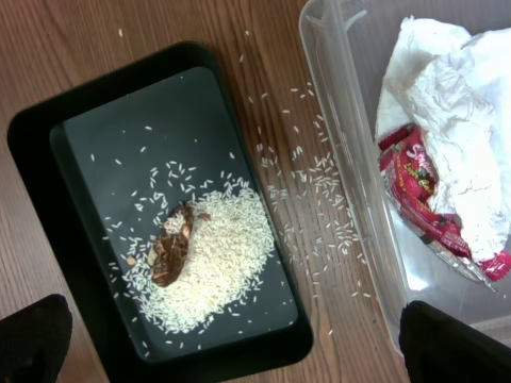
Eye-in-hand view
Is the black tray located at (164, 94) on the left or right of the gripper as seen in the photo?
left

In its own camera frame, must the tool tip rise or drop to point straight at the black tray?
up

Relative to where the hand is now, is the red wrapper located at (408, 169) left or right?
right

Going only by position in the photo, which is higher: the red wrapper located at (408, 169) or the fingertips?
The red wrapper located at (408, 169).

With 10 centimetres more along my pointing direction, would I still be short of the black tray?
Yes.

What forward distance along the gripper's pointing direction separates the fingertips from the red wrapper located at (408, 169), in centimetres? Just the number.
17.8

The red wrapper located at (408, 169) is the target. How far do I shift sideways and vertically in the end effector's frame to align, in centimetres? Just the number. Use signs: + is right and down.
13.2, 2.9

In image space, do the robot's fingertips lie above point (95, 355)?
Yes.

